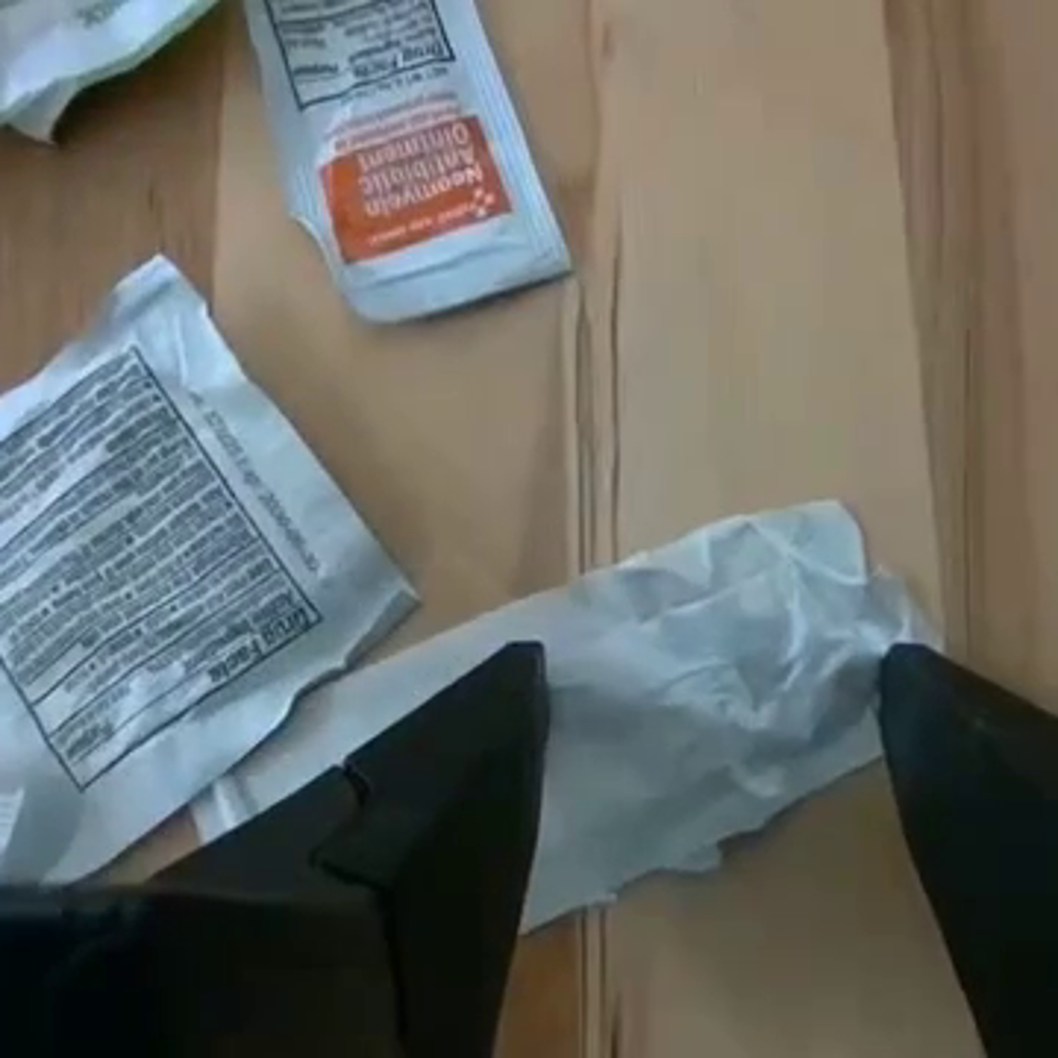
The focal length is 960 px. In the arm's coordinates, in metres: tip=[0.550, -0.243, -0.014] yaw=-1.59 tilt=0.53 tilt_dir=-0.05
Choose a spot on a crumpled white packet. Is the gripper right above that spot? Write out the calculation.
Crumpled white packet: at (697, 692)
Spot straight below the gripper: (718, 704)
Error right in the image ~ -0.003 m
Error up in the image ~ 0.001 m
Image right, in the arm's axes = (cos(yaw), sin(yaw)) = (cos(-1.59), sin(-1.59)) = (-0.019, -1.000)
Image up, in the arm's axes = (-sin(yaw), cos(yaw)) = (1.000, -0.019)
Move = error right * image right + error up * image up = -0.003 * (-0.019, -1.000) + 0.001 * (1.000, -0.019) = (0.001, 0.003) m
New position = tip + move = (0.550, -0.243) + (0.001, 0.003) = (0.551, -0.240) m
Distance to move = sqrt(0.001**2 + 0.003**2) = 0.003 m
Lined up (within 0.02 m)? 0.003 < 0.02, so yes
